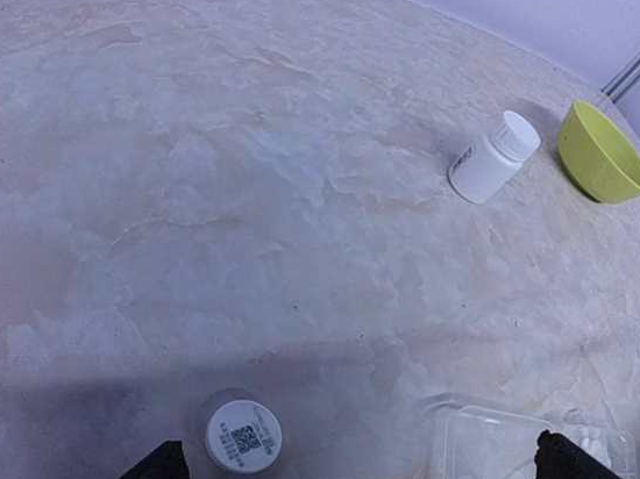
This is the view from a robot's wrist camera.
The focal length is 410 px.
1. If this photo were flipped horizontally, which side would the small white bottle at pixel (493, 159) be on, right or left?
a. right
b. left
b.
2. After turning the printed photo 180 degrees, which side of the round white bottle cap at pixel (243, 430) is the small white bottle at pixel (493, 159) on, left or right?
a. right
b. left
b.
3. Switching sharp focus from the round white bottle cap at pixel (243, 430) to the small white bottle at pixel (493, 159), should the focus distance move farther or nearer?
a. nearer
b. farther
b.
4. With scissors working down from the picture's top, which of the small white bottle at pixel (493, 159) or the round white bottle cap at pixel (243, 430) do they reach first?
a. the round white bottle cap
b. the small white bottle
b.
5. If a banner gradually covered the image from the top down, which of the small white bottle at pixel (493, 159) or the round white bottle cap at pixel (243, 430) would be hidden first?
a. the small white bottle
b. the round white bottle cap
a.
6. Suppose one were moved onto the camera's line of sight to the other, both keeping their distances. Which of the small white bottle at pixel (493, 159) or the round white bottle cap at pixel (243, 430) would do the blocking?
a. the small white bottle
b. the round white bottle cap
b.
